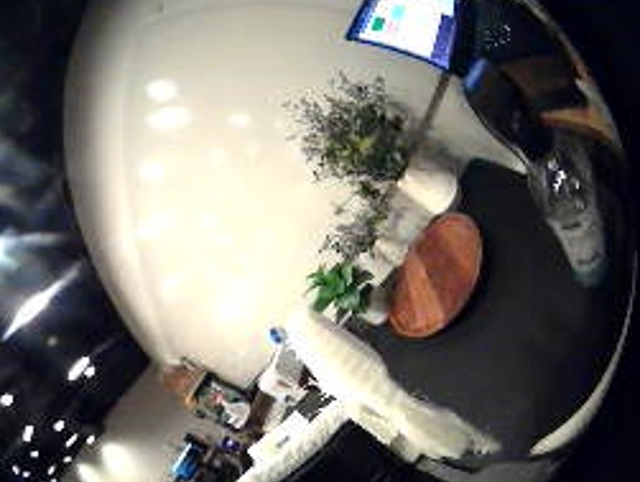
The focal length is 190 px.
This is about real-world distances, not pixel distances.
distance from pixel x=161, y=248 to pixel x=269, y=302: 79.1 centimetres
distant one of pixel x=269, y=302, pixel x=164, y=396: Pixel x=164, y=396
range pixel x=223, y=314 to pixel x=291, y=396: 70.2 centimetres
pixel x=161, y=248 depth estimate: 96.2 centimetres
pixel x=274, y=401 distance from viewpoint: 121.3 centimetres
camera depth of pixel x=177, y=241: 88.8 centimetres
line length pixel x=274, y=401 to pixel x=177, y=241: 141.6 centimetres
